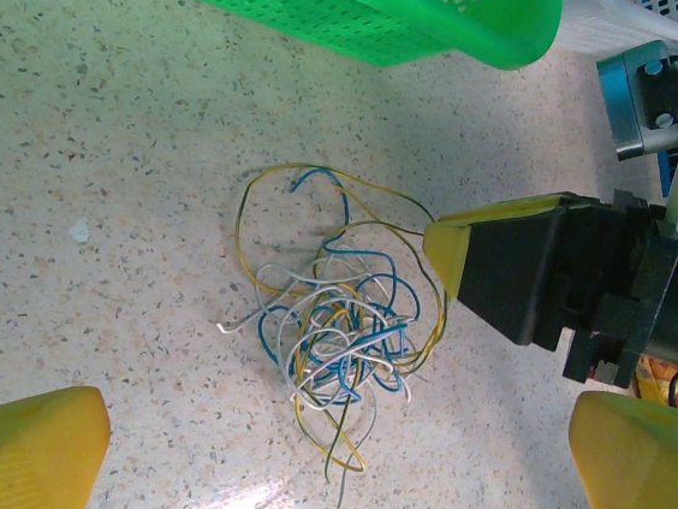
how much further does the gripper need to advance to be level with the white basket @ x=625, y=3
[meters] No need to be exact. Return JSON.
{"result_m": 0.26}
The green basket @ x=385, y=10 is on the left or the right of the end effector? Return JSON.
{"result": "right"}
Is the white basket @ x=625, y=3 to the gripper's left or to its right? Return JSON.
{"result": "right"}
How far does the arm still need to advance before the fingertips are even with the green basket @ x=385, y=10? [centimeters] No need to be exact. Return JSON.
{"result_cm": 14}
